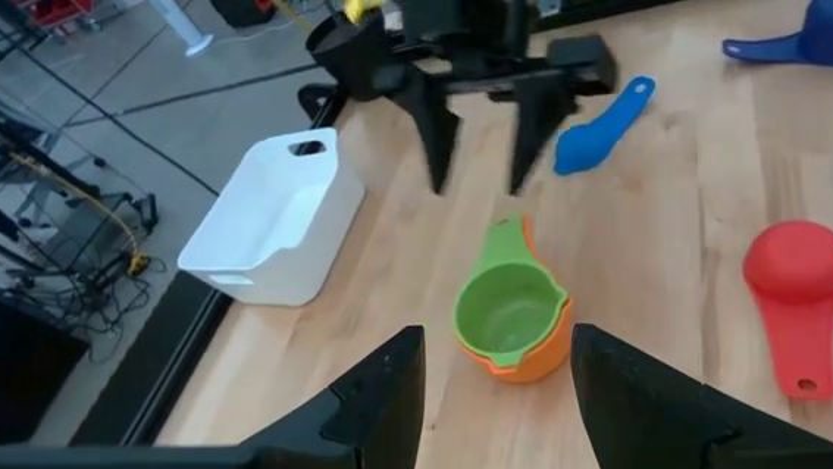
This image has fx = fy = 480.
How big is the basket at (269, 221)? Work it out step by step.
Real size: about 20.8 cm
Opposite edges: (233, 297), (338, 137)
Apparent size = sqrt((338 - 233)^2 + (297 - 137)^2) = 191 px
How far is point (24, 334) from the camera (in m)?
2.04
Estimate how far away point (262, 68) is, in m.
3.46
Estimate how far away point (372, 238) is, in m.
0.53
